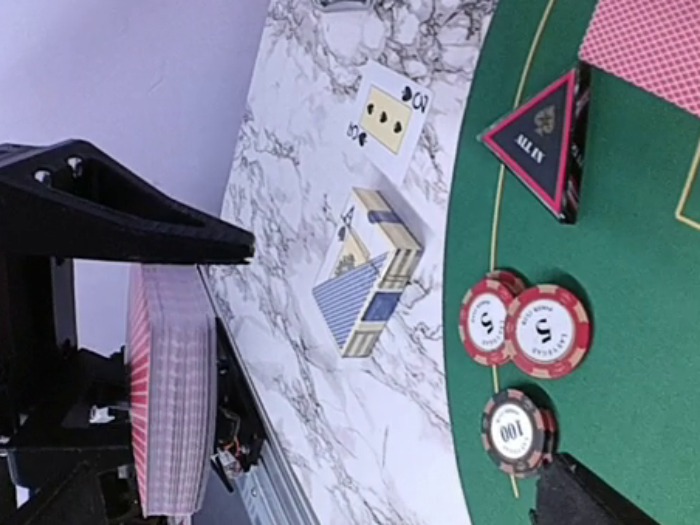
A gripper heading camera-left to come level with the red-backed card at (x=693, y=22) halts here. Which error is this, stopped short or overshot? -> Overshot
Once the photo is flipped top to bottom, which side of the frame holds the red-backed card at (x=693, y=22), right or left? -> Right
